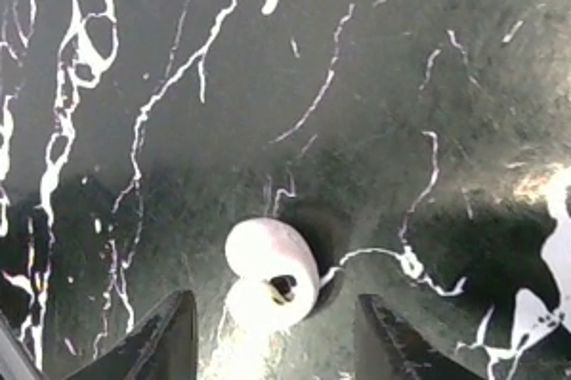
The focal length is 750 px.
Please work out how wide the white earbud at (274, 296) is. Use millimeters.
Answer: 19
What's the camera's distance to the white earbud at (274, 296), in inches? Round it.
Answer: 7
